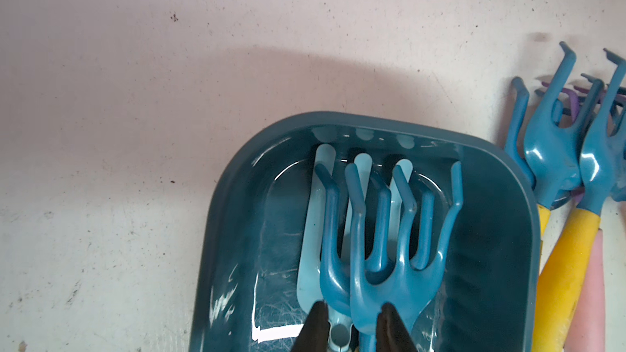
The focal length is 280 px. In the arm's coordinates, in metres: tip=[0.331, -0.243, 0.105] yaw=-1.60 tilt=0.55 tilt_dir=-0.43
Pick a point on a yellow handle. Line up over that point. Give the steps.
Yellow handle: at (561, 280)
Where the gripper would land: (324, 261)
Gap right in the image ≈ 0.156 m
Gap up in the image ≈ -0.021 m
Image right, in the arm's axes = (cos(yaw), sin(yaw)) = (cos(-1.60), sin(-1.60)) = (-0.029, -1.000)
Image up, in the arm's axes = (-sin(yaw), cos(yaw)) = (1.000, -0.029)
Move = gap right × image right + gap up × image up = 0.156 × (-0.029, -1.000) + (-0.021) × (1.000, -0.029) = (-0.026, -0.155) m
Goal = tip + move = (0.331, -0.243) + (-0.026, -0.155) = (0.305, -0.398) m
Length of the move = √((-0.026)² + (-0.155)²) = 0.157 m
Already lined up (within 0.02 m)? 0.157 ≥ 0.02, so no
